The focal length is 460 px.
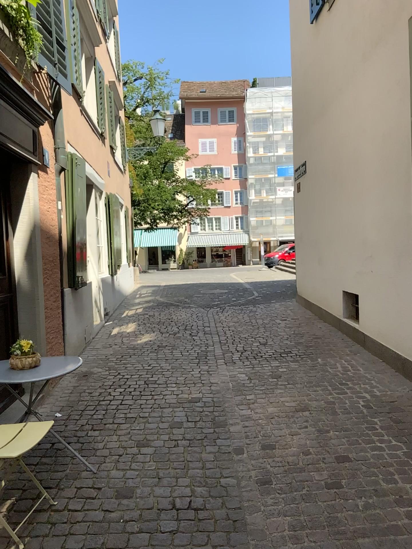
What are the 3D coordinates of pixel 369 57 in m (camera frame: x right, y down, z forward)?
(1.66, -2.20, 4.70)

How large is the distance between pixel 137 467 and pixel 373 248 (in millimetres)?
3353

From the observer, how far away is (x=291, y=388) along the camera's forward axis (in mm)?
4098

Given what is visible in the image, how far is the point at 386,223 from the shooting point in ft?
15.1

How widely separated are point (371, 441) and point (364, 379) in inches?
47.9

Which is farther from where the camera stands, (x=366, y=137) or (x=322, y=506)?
(x=366, y=137)

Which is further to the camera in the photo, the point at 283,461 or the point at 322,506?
the point at 283,461

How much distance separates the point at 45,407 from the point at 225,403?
1473mm

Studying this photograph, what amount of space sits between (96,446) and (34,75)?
3.24 m

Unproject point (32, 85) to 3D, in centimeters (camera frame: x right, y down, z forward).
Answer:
(-155, -166, 408)

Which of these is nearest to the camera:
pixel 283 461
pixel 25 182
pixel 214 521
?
pixel 214 521

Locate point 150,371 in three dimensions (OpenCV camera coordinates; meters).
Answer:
(-0.59, 1.03, 4.80)

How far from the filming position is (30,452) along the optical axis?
9.55ft

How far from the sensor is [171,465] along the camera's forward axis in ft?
9.34

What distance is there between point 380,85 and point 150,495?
415cm

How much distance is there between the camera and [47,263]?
4320 mm

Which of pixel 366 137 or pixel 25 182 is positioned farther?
pixel 366 137

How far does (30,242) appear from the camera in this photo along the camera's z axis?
407 cm

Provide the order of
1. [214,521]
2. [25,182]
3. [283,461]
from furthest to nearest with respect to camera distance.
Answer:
[25,182]
[283,461]
[214,521]

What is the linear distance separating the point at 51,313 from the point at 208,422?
1.88 m

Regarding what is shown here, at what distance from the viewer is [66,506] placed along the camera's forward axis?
244 cm

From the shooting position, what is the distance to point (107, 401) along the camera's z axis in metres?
3.92

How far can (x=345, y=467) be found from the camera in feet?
8.93
